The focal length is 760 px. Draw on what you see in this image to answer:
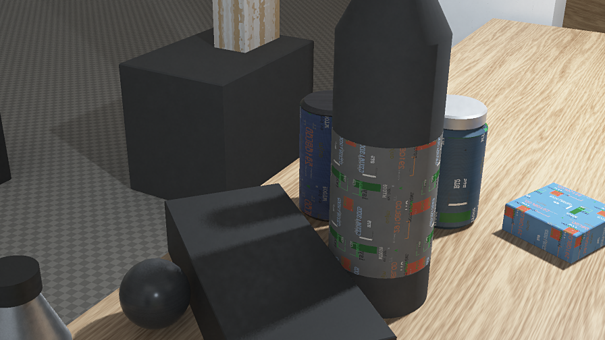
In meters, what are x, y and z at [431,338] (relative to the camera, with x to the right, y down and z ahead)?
(0.103, 0.135, 0.610)

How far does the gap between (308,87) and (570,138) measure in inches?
59.33

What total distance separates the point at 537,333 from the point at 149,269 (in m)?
0.315

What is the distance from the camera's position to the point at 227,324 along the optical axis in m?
0.534

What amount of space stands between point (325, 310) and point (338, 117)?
146 millimetres

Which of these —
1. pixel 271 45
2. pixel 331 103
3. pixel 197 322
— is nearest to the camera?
pixel 197 322

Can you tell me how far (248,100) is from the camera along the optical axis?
7.004ft

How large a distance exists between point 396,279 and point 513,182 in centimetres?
30.7

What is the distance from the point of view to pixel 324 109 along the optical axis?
2.391 feet

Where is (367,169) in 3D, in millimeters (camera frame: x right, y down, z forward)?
(49, 0, 578)

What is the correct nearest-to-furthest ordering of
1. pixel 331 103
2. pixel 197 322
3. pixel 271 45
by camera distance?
1. pixel 197 322
2. pixel 331 103
3. pixel 271 45

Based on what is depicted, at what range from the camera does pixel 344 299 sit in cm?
56.3

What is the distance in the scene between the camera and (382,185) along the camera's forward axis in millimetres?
580

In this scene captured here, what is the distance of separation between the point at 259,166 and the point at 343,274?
5.554 feet

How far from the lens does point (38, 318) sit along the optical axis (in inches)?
15.82

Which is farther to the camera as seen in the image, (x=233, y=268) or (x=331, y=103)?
(x=331, y=103)

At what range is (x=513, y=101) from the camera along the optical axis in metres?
1.105

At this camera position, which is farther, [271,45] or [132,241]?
[271,45]

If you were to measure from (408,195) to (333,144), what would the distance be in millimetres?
71

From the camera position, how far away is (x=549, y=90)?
115.2 centimetres

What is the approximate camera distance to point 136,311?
0.588 metres

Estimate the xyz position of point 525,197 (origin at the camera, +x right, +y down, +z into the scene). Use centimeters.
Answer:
(22.5, 2.8, 76.8)

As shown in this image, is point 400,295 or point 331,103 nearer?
point 400,295
